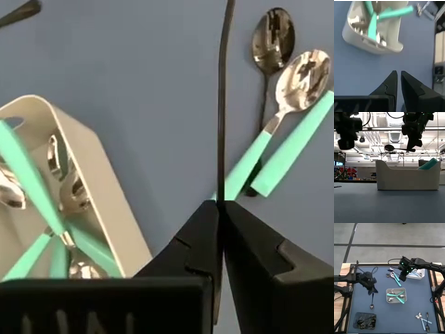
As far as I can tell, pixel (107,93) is 32.0 cm from the camera.
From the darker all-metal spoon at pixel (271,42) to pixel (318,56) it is 4.3 cm.
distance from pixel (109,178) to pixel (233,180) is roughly 11.4 cm
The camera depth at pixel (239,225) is 8.2 cm.
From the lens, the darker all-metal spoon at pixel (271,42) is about 26.3 cm away.
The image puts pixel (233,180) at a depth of 26.7 cm.
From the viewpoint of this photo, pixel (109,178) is 28.7 cm away.
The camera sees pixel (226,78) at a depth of 28.8 cm.
